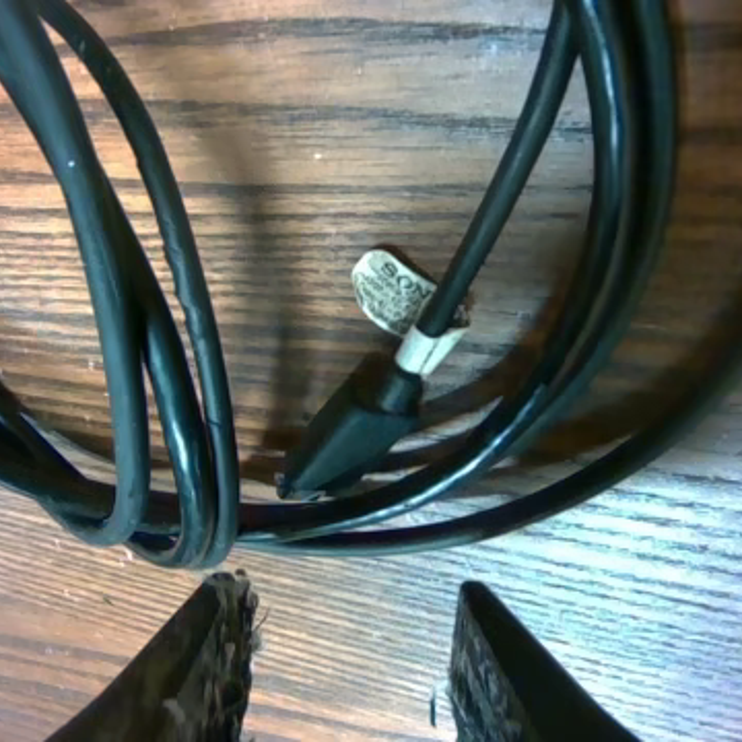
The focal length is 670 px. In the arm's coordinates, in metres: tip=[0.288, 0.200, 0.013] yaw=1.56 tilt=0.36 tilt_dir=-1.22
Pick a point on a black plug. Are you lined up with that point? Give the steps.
Black plug: at (363, 419)
Where the gripper would land: (395, 531)
Gap right in the picture ≈ -0.005 m
Gap up in the picture ≈ 0.023 m
Picture right, in the arm's axes = (cos(yaw), sin(yaw)) = (cos(1.56), sin(1.56)) = (0.011, 1.000)
Picture up, in the arm's axes = (-sin(yaw), cos(yaw)) = (-1.000, 0.011)
Move = gap right * picture right + gap up * picture up = -0.005 * (0.011, 1.000) + 0.023 * (-1.000, 0.011) = (-0.023, -0.005) m
New position = tip + move = (0.288, 0.200) + (-0.023, -0.005) = (0.265, 0.195) m
Length of the move = sqrt((-0.023)^2 + (-0.005)^2) = 0.024 m
Lined up (within 0.02 m)? 0.024 >= 0.02, so no
